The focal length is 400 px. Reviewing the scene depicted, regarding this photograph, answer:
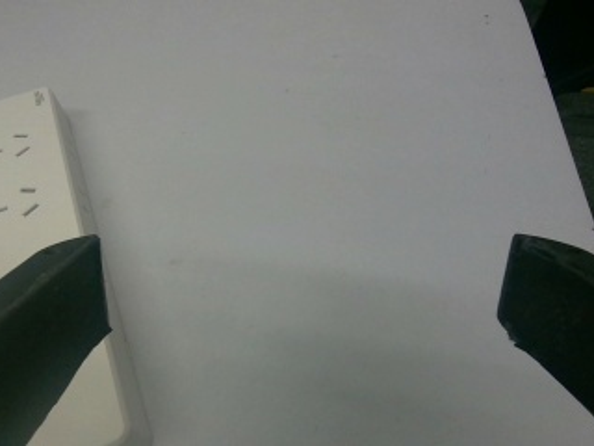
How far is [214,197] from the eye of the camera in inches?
8.59

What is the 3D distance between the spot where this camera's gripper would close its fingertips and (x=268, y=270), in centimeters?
8.2

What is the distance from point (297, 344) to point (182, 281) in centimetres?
6.2

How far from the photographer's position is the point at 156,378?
0.161m

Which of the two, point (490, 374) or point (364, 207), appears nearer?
point (490, 374)

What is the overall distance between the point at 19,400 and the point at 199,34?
1.042 feet

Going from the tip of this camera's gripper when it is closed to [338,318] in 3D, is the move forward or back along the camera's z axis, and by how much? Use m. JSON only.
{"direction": "forward", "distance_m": 0.066}

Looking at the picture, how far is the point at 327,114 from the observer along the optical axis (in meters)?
0.260

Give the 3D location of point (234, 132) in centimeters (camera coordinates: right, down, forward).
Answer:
(-3.9, -5.6, 24.9)

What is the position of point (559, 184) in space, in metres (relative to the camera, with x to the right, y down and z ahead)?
(0.139, -0.020, 0.227)

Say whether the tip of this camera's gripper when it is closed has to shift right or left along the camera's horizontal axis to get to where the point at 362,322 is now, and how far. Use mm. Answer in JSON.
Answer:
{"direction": "right", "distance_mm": 29}

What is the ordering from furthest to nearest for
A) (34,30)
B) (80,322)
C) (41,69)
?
1. (34,30)
2. (41,69)
3. (80,322)

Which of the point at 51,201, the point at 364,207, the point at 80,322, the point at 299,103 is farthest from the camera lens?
the point at 299,103

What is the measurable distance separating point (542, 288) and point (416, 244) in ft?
0.398

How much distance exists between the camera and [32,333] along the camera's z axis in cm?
6.3

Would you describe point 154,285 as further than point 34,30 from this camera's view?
No

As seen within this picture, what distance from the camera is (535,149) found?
243 mm

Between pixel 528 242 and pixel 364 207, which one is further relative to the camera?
pixel 364 207

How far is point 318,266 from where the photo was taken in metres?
0.194

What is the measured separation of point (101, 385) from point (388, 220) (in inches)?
5.88

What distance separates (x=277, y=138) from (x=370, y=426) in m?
0.163

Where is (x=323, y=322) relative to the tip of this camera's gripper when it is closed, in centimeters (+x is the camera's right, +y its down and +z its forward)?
(1.2, 3.7, 6.5)

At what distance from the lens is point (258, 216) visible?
0.693 ft

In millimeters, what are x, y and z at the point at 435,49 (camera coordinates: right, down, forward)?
(101, -128, 305)

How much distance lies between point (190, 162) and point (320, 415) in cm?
15.3

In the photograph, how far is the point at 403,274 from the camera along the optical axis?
192mm

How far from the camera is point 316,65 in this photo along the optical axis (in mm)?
292
